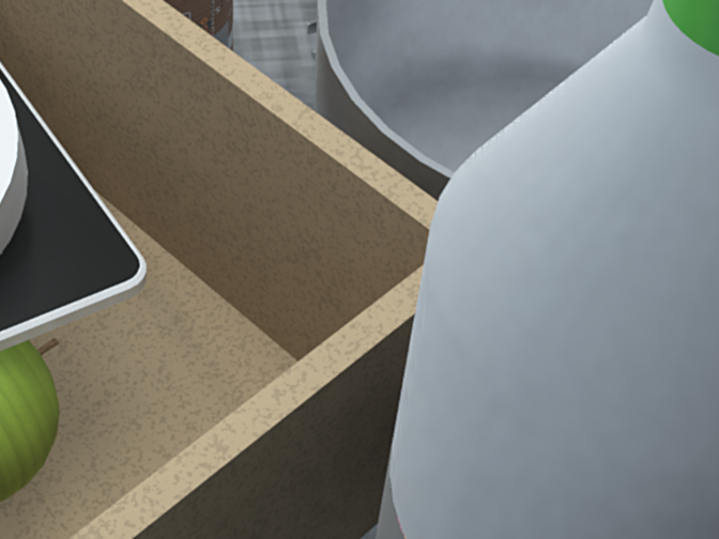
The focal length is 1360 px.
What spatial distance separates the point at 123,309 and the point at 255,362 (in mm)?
57

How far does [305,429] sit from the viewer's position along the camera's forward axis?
380mm

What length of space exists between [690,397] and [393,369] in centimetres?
18.5

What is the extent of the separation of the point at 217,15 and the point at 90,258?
0.473 ft

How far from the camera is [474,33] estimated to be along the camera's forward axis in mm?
611

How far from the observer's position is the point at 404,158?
0.444 metres

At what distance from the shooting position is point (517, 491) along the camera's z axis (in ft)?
0.829

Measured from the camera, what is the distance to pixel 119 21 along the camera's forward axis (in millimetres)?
480

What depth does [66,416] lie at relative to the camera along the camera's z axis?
1.632ft

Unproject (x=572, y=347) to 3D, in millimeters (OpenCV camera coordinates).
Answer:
(36, 13, 228)

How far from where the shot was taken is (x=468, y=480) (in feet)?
0.863

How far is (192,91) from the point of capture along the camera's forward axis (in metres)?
0.470

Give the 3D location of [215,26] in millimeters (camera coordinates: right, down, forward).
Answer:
(-58, -99, 552)

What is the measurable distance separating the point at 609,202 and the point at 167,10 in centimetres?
28.2

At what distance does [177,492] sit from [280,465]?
0.141 feet

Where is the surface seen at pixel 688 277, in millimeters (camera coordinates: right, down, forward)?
(53, 1, 218)

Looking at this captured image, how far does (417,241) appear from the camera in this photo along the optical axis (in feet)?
1.379

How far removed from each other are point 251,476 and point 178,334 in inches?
6.39
